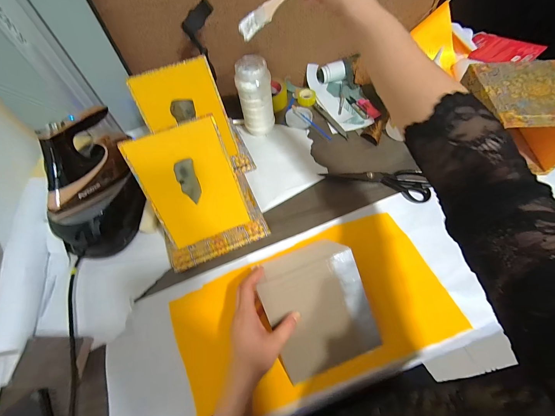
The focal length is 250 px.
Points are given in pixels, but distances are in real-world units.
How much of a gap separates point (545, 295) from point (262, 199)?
0.440 meters

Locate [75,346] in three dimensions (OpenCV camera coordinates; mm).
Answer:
(-330, 227, 403)

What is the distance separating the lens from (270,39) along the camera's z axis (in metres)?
0.652

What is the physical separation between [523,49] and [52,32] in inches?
45.90

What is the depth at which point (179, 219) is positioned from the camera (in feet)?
1.455

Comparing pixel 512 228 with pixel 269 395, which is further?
pixel 269 395

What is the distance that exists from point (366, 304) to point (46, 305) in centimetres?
59.0

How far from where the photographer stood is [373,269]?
0.454 metres

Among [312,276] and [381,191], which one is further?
[381,191]

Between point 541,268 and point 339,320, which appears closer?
point 541,268

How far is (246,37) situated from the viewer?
399 millimetres

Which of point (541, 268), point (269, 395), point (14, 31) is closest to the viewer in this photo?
point (541, 268)

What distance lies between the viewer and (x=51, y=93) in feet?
1.851

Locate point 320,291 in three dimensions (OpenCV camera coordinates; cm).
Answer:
(6.6, 13.0, 38.4)

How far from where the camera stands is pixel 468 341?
39.0 centimetres

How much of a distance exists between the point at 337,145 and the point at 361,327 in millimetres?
415

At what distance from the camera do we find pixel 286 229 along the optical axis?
52.5cm

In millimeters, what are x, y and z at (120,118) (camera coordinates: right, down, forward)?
(-415, -236, 659)

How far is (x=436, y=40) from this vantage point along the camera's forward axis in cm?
68.4

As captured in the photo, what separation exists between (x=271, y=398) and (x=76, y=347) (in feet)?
1.071

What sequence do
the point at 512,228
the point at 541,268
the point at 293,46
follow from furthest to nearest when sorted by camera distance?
the point at 293,46 > the point at 512,228 > the point at 541,268

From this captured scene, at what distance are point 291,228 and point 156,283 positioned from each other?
28.6 cm

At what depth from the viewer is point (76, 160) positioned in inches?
17.77
